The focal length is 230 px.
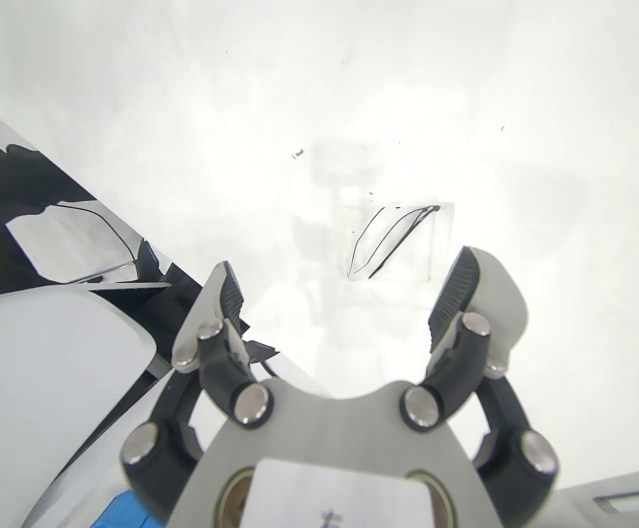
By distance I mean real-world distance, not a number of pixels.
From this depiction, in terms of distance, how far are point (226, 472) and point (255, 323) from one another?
10.01 inches

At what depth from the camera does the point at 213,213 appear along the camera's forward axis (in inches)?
9.47

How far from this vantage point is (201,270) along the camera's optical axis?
0.27 meters

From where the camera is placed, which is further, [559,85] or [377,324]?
[377,324]

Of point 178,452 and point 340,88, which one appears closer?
point 178,452

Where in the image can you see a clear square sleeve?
(440, 245)

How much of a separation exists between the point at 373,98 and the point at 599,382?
14.05 inches

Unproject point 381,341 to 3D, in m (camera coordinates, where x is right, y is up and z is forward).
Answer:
(0.049, -0.109, 0.257)

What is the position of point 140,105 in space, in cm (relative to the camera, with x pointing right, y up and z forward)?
(-19.2, 13.6, 21.5)

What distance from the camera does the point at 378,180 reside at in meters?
0.20

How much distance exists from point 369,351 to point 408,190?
18.9 cm

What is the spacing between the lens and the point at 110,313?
26.2 centimetres

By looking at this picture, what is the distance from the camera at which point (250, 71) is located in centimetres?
19.0

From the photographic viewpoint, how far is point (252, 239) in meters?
0.24

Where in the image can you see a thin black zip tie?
[382,264]

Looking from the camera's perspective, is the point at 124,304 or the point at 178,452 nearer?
the point at 178,452

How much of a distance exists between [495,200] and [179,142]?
30.0cm

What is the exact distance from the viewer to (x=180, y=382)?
76mm

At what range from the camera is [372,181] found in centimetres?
20.2
